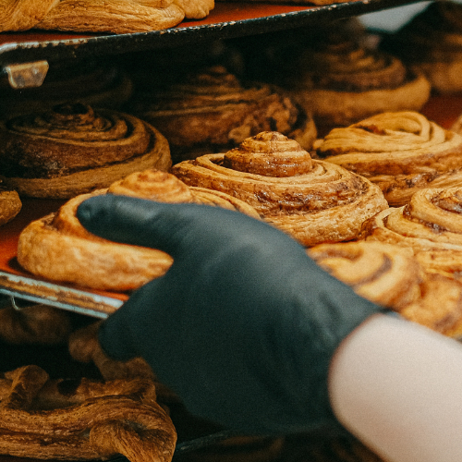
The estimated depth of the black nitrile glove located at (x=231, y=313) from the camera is 0.627 meters.
